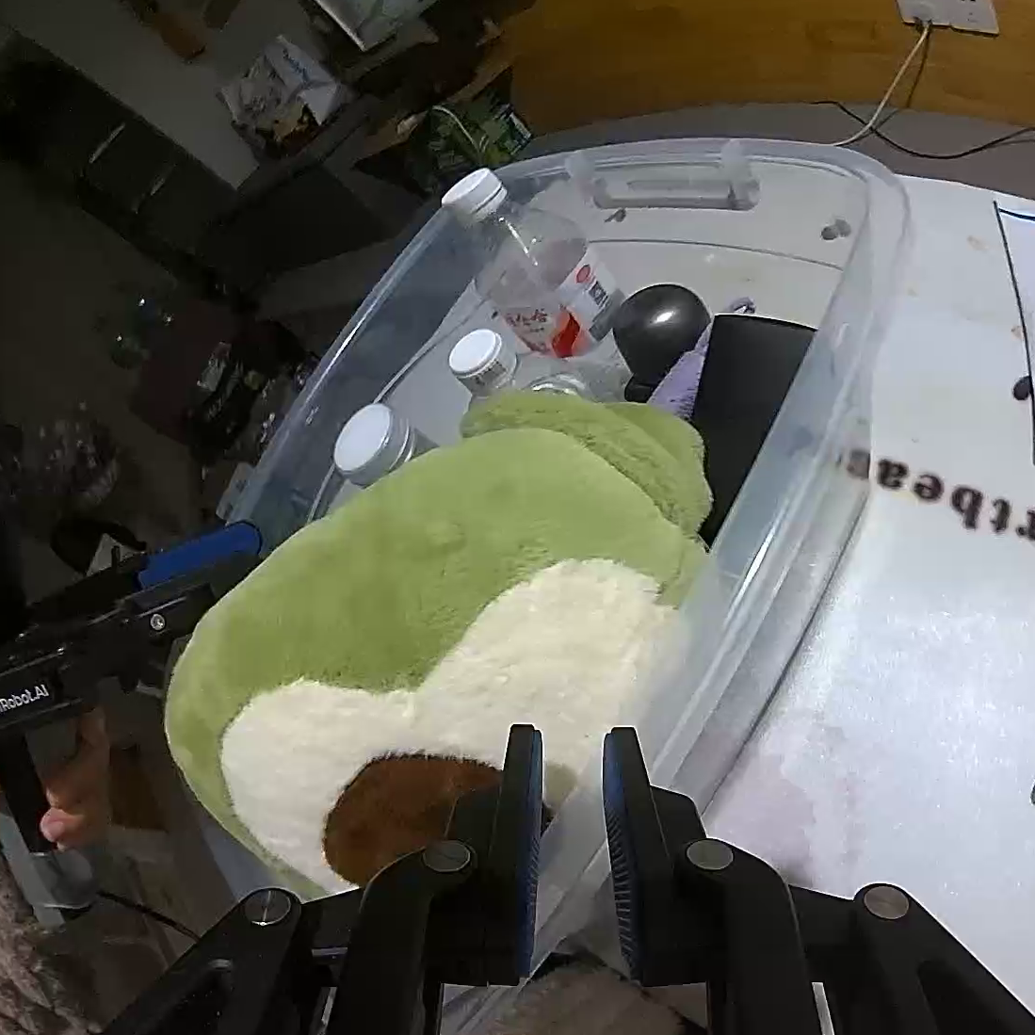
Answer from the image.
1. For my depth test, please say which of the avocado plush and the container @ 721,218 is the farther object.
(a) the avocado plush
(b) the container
(b)
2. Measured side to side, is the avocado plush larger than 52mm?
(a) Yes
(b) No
(a)
